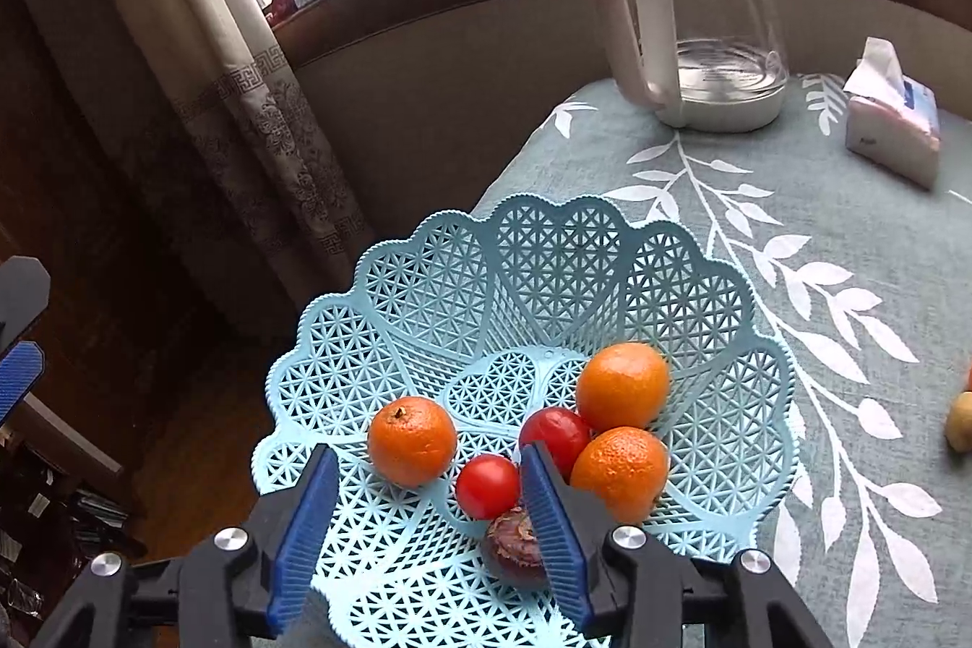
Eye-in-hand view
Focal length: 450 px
Query: narrower than 20 millimetres, the orange at [411, 440]? Yes or no?
Result: No.
Query: In this picture, how far from the camera is the tomato at [488, 486]? No need to be exact.
Result: 160 millimetres.
